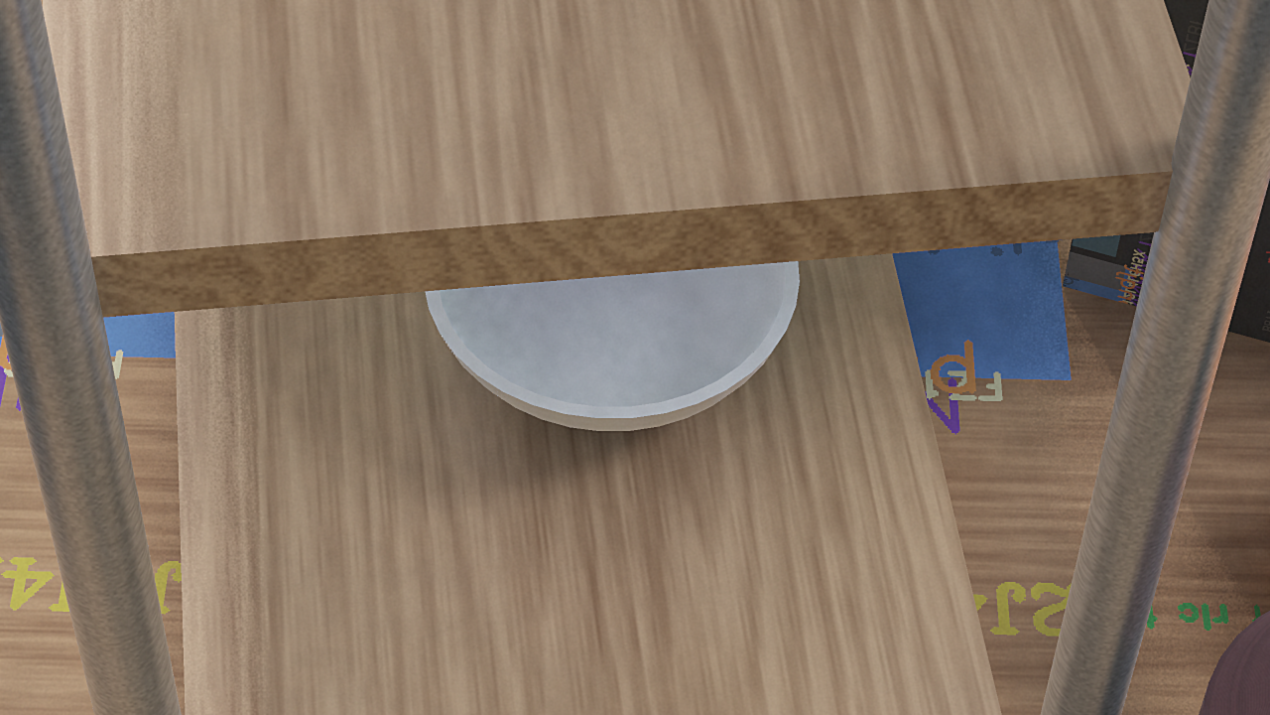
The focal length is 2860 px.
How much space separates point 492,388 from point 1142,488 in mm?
187

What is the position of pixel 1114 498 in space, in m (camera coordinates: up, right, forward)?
(-0.022, 0.075, 0.446)

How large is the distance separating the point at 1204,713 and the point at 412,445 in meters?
0.199

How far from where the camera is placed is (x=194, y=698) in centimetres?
57.0

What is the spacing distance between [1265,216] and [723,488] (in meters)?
0.132

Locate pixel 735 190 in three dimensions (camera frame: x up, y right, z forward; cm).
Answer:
(2.3, 1.4, 39.1)

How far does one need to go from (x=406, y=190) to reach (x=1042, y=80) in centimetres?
9.2

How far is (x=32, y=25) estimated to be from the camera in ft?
1.125

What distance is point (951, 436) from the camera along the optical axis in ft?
2.069

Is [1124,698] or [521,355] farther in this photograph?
[521,355]

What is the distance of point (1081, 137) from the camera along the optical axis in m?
0.398

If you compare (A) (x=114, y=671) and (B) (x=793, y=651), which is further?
(B) (x=793, y=651)

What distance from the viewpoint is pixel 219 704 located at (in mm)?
569

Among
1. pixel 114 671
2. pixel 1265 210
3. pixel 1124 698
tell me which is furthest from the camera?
pixel 1265 210

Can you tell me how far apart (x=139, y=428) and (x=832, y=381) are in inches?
6.00

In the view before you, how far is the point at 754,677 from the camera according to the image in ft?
1.886

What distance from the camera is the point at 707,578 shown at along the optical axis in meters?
0.590

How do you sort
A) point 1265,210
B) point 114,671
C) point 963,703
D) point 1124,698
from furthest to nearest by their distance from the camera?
1. point 1265,210
2. point 963,703
3. point 1124,698
4. point 114,671

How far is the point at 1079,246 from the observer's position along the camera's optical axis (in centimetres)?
64.6

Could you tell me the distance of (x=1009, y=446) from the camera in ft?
2.064

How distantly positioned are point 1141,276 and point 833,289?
70 millimetres

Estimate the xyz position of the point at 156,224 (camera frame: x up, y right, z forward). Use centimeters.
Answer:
(1.8, -6.4, 38.5)
